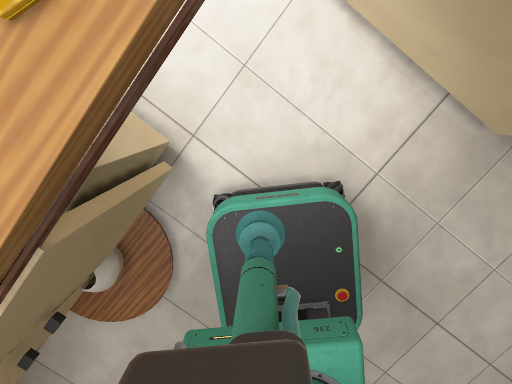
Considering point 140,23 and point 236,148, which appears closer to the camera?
point 140,23

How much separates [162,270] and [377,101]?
1.065 meters

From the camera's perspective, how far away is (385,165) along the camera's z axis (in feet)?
4.322

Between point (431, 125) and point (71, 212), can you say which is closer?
point (71, 212)

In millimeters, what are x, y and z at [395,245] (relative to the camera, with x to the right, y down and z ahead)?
(562, 215, 1393)

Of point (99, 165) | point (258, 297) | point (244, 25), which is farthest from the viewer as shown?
point (244, 25)

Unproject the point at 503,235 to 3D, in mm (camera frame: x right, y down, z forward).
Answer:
(978, 172, 1368)

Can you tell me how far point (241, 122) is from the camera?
1.297 m

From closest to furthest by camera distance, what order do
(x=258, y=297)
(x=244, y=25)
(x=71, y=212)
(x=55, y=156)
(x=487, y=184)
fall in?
(x=258, y=297) → (x=55, y=156) → (x=71, y=212) → (x=244, y=25) → (x=487, y=184)

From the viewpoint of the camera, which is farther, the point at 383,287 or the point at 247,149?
the point at 383,287

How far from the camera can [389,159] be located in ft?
4.302

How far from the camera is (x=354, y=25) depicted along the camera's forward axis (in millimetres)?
1204

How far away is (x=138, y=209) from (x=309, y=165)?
644 millimetres

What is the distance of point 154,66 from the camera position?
17.48 inches

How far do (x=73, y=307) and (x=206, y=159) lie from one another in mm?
864

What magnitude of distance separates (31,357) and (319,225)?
0.906 meters

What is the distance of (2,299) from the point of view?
21.44 inches

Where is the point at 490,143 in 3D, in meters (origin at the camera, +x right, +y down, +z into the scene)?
(0.870, -0.180, 1.284)

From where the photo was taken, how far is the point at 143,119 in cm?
130.7

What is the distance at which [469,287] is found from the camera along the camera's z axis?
1426 mm

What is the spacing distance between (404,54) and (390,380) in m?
1.369

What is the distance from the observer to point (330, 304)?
117.6 centimetres

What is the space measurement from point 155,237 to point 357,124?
0.897m
